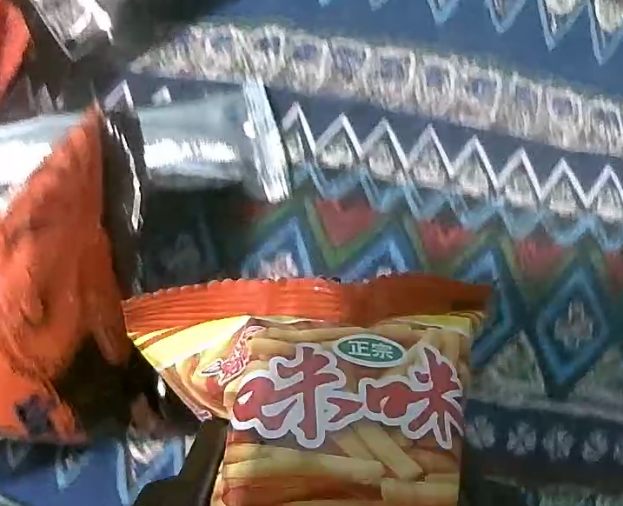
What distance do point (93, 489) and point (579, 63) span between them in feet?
0.81

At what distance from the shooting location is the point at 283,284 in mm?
110

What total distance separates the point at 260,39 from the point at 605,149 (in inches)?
5.71

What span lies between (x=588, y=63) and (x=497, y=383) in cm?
13.9

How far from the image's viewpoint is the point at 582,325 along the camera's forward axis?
0.17 m

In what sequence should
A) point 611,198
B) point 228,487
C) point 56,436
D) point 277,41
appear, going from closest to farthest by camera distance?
point 228,487
point 56,436
point 611,198
point 277,41

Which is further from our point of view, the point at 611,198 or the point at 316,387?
the point at 611,198

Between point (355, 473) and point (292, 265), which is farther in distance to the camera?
point (292, 265)

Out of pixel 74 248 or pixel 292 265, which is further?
pixel 292 265

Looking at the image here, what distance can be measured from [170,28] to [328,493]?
7.77 inches

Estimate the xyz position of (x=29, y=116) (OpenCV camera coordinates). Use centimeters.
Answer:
(-12.0, -6.0, 20.1)

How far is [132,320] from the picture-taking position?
0.361ft

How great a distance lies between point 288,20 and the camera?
0.676ft

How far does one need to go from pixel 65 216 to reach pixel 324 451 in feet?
0.28

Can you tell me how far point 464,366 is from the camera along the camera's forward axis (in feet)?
0.32

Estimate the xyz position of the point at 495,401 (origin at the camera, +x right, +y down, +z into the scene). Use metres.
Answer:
(0.062, 0.049, 0.168)

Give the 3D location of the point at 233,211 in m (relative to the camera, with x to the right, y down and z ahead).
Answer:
(-0.028, -0.015, 0.192)

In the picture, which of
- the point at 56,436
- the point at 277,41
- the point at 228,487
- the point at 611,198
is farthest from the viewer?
the point at 277,41

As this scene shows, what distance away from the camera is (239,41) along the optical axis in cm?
20.7

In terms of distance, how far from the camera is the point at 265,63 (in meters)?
0.20

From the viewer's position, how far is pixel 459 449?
8.7cm

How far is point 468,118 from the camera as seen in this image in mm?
196

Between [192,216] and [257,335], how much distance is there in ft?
0.34
